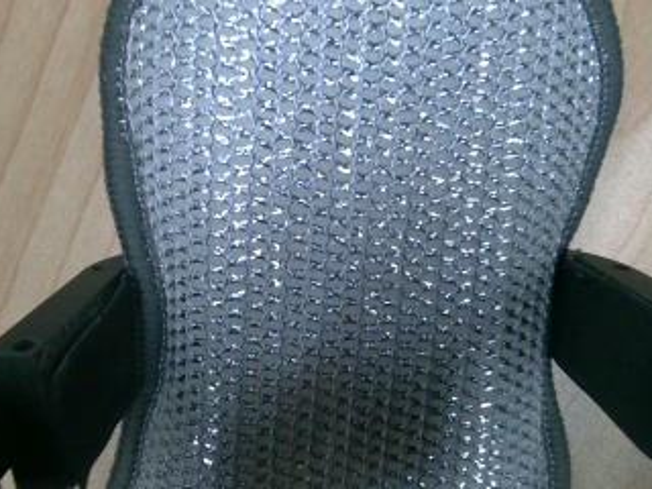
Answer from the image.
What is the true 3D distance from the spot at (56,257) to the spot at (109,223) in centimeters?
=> It's about 1.5 cm.
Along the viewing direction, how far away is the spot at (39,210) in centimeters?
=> I'd say 9.8 cm.
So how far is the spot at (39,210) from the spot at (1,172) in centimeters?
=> Close to 1.2 cm.
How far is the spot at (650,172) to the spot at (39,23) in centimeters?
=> Straight line: 14.0 cm.
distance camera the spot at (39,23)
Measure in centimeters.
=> It's roughly 9.3 cm from the lens.
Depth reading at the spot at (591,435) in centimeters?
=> 10.9 cm.
